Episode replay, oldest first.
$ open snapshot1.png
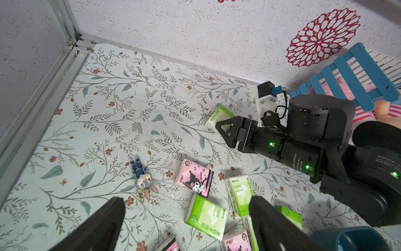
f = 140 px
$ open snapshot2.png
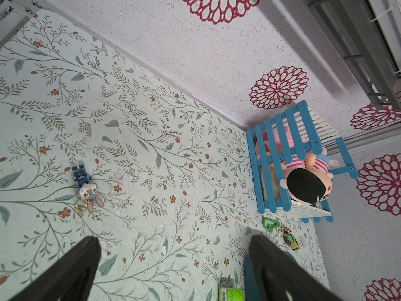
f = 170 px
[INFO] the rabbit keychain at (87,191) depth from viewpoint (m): 0.257
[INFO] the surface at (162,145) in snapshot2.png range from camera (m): 0.424
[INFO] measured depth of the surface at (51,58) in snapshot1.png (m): 0.382
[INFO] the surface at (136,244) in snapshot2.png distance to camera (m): 0.305
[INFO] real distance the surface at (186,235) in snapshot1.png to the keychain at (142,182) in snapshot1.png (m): 0.130
